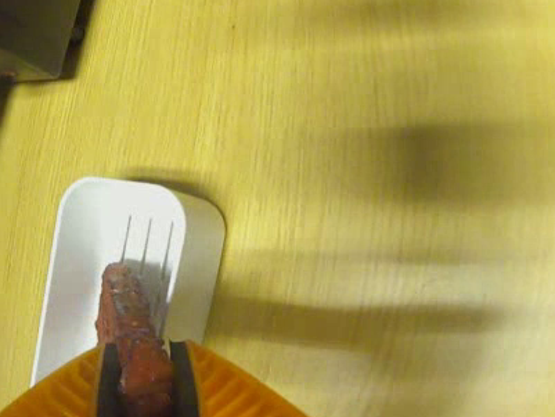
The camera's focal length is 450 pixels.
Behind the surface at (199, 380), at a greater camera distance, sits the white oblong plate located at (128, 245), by 116 mm.
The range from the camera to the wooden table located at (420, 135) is 213 mm.
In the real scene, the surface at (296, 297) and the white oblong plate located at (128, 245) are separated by 96 mm, point to point.
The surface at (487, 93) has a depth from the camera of 203 mm.
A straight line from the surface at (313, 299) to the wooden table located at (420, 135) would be 104 mm long.
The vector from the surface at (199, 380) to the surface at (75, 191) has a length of 136 mm.
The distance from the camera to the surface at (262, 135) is 239 mm.
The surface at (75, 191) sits 209 mm from the camera.
